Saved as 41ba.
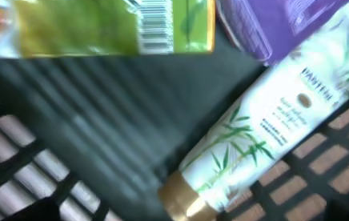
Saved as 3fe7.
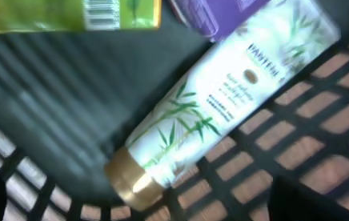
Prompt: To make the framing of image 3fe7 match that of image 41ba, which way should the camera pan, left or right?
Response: left

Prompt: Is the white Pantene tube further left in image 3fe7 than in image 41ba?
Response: yes

